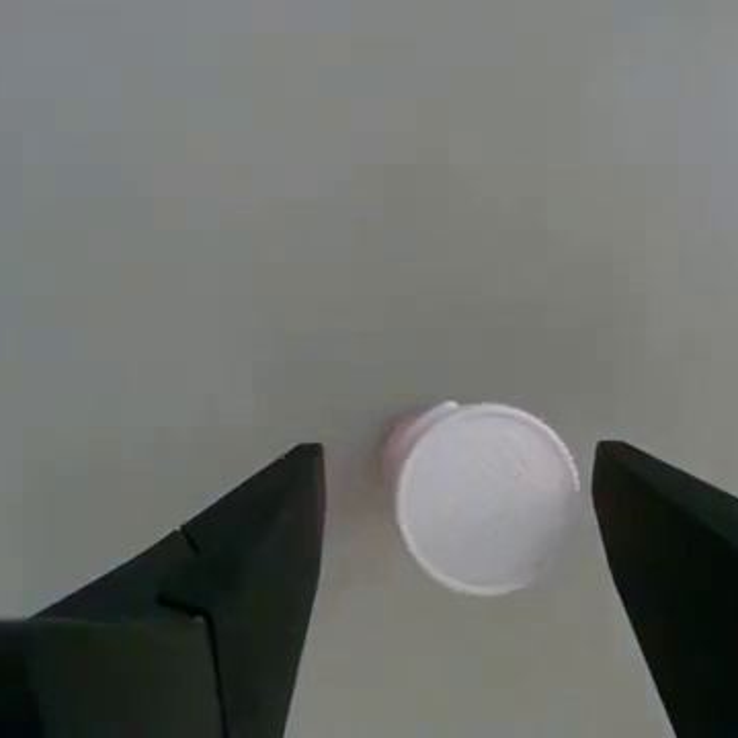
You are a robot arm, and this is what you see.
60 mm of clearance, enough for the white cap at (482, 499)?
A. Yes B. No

A

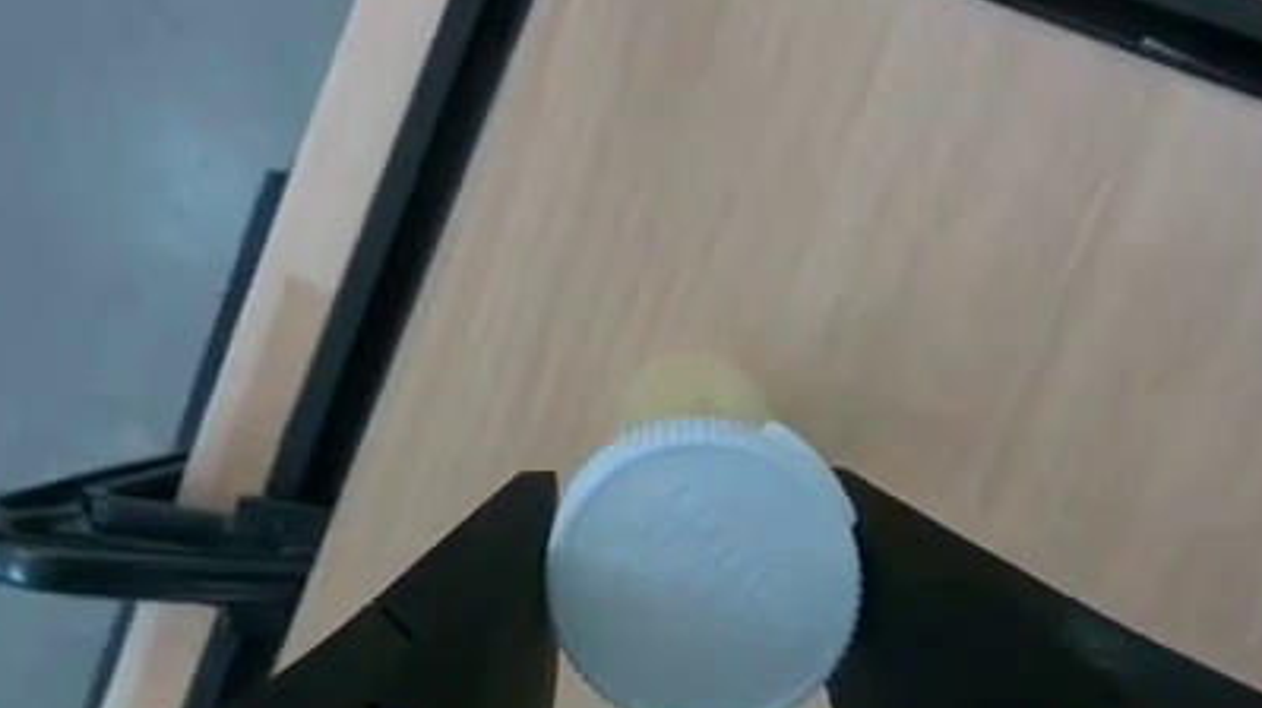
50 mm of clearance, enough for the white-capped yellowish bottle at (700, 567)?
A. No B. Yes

B

